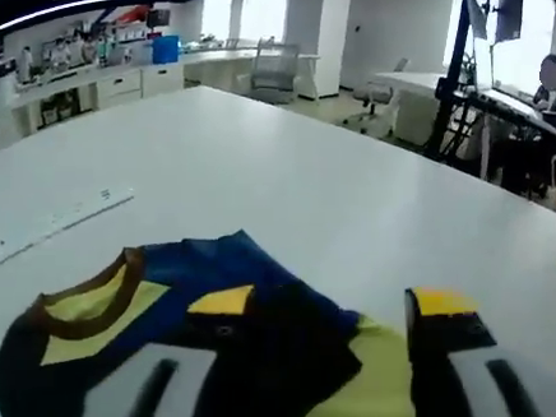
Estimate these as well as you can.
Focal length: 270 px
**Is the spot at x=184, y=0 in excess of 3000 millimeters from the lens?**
yep

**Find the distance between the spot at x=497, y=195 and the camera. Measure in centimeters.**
The depth is 35.3 centimeters.

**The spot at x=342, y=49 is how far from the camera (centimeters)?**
Approximately 381.5 centimeters.

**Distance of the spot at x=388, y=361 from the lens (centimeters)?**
Its depth is about 16.4 centimeters.

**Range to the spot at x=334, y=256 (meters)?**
It's 0.260 meters away.

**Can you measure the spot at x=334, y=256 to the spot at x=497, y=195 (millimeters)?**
The distance is about 337 millimeters.

